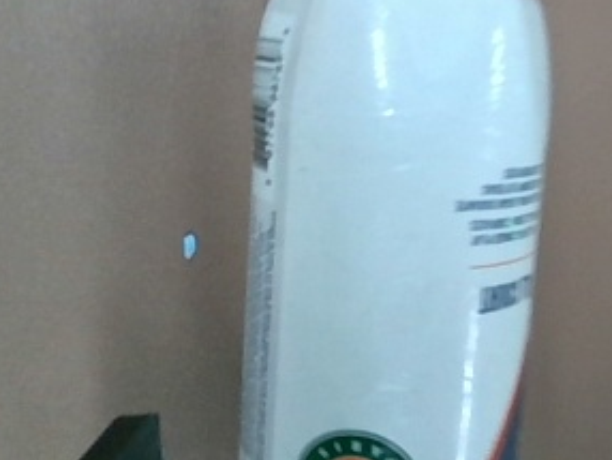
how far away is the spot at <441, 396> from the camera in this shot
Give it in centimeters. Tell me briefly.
Somewhere near 19.2 cm.
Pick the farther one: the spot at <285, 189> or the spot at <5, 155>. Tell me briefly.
The more distant is the spot at <5, 155>.
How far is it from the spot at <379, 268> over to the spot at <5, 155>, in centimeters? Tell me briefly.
approx 11.8 cm
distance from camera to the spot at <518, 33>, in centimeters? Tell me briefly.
The spot at <518, 33> sits about 18.4 cm away.
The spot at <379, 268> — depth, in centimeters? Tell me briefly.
Estimated at 18.5 cm.
